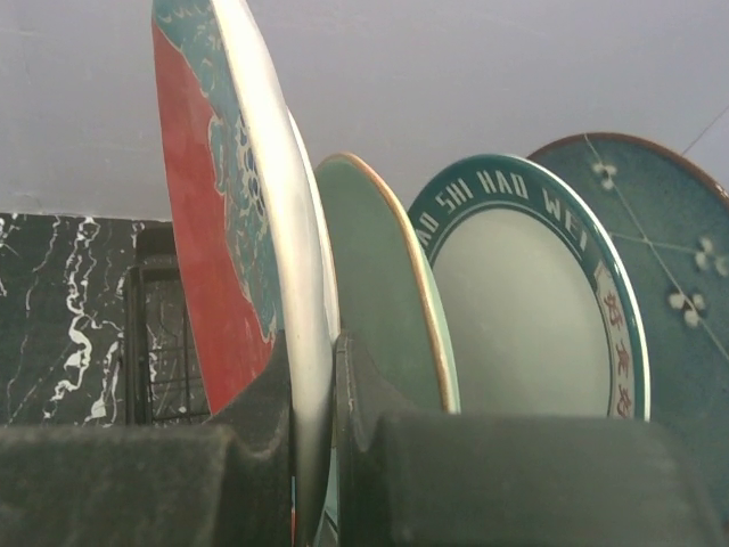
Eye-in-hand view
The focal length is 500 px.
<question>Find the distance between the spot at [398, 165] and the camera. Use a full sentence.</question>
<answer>The range from the camera to the spot at [398, 165] is 63.4 centimeters.</answer>
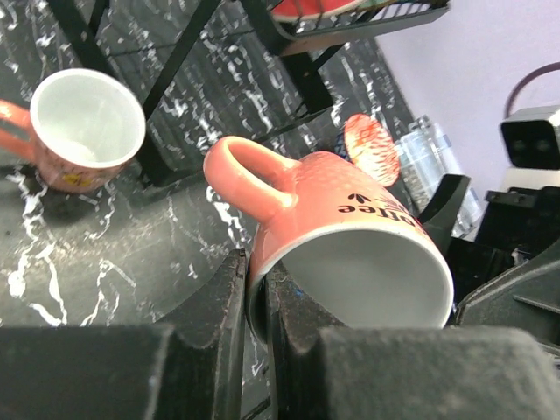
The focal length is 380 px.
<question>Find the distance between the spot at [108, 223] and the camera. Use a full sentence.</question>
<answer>The range from the camera to the spot at [108, 223] is 36.4 centimeters.</answer>
